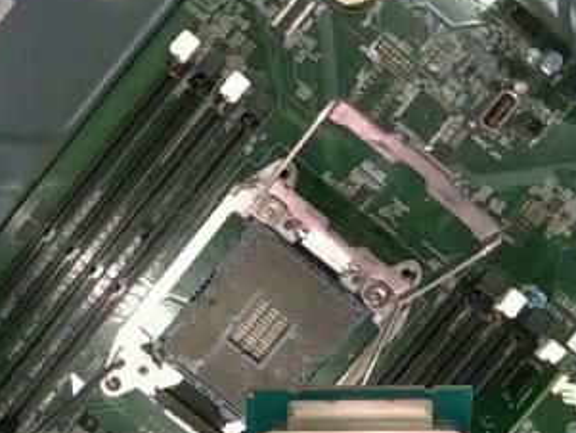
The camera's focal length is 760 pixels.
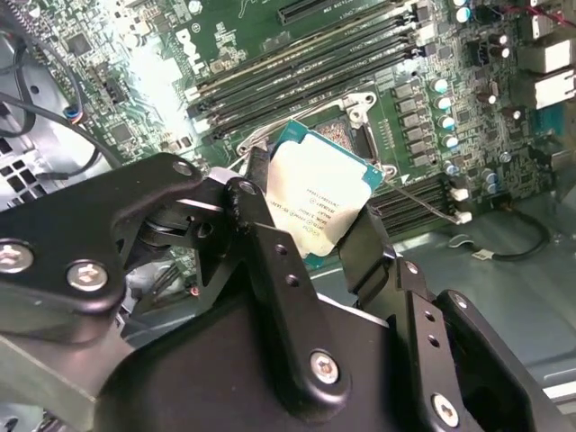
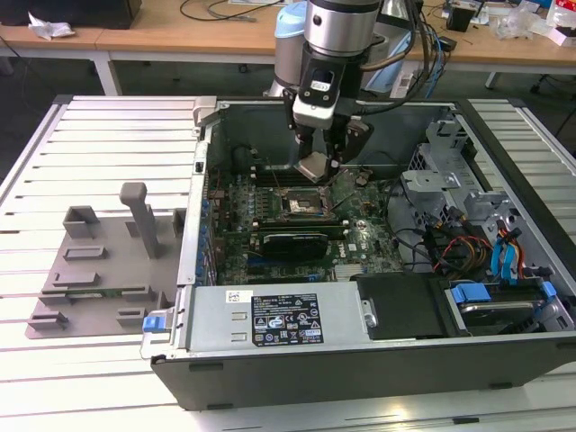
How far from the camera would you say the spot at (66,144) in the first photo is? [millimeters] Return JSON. {"answer_mm": 266}
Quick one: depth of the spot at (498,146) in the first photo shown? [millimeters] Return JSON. {"answer_mm": 262}
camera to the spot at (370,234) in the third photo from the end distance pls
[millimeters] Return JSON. {"answer_mm": 265}
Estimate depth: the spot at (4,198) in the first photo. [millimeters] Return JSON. {"answer_mm": 257}
